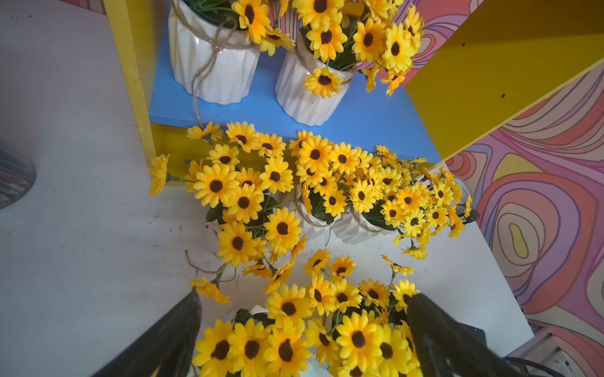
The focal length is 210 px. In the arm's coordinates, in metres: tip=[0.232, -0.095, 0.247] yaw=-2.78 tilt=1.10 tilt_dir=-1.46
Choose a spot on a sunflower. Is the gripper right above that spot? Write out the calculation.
Sunflower: at (321, 83)
Going straight down, the gripper lands at: (253, 315)
Error right in the image ≈ 0.021 m
Error up in the image ≈ 0.175 m
Image right, in the arm's axes = (cos(yaw), sin(yaw)) = (cos(-2.78), sin(-2.78)) = (-0.935, -0.354)
Image up, in the arm's axes = (-sin(yaw), cos(yaw)) = (0.354, -0.935)
Move = error right · image right + error up · image up = 0.021 · (-0.935, -0.354) + 0.175 · (0.354, -0.935) = (0.042, -0.171) m
Goal = tip + move = (0.232, -0.095) + (0.042, -0.171) = (0.274, -0.266) m
Length of the move = √(0.042² + (-0.171)²) = 0.176 m
Lined up (within 0.02 m)? 0.176 ≥ 0.02, so no
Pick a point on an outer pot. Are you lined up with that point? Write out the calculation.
Outer pot: at (225, 87)
Going straight down, the gripper lands at: (253, 315)
Error right in the image ≈ -0.062 m
Error up in the image ≈ 0.201 m
Image right, in the arm's axes = (cos(yaw), sin(yaw)) = (cos(-2.78), sin(-2.78)) = (-0.935, -0.354)
Image up, in the arm's axes = (-sin(yaw), cos(yaw)) = (0.354, -0.935)
Move = error right · image right + error up · image up = -0.062 · (-0.935, -0.354) + 0.201 · (0.354, -0.935) = (0.129, -0.166) m
Goal = tip + move = (0.232, -0.095) + (0.129, -0.166) = (0.361, -0.261) m
Length of the move = √(0.129² + (-0.166)²) = 0.210 m
Lined up (within 0.02 m)? 0.210 ≥ 0.02, so no
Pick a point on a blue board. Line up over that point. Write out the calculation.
Blue board: at (372, 118)
Going straight down, the gripper lands at: (253, 315)
Error right in the image ≈ 0.179 m
Error up in the image ≈ 0.292 m
Image right, in the arm's axes = (cos(yaw), sin(yaw)) = (cos(-2.78), sin(-2.78)) = (-0.935, -0.354)
Image up, in the arm's axes = (-sin(yaw), cos(yaw)) = (0.354, -0.935)
Move = error right · image right + error up · image up = 0.179 · (-0.935, -0.354) + 0.292 · (0.354, -0.935) = (-0.064, -0.336) m
Goal = tip + move = (0.232, -0.095) + (-0.064, -0.336) = (0.168, -0.431) m
Length of the move = √((-0.064)² + (-0.336)²) = 0.342 m
Lined up to begin with (within 0.02 m)? 0.342 ≥ 0.02, so no
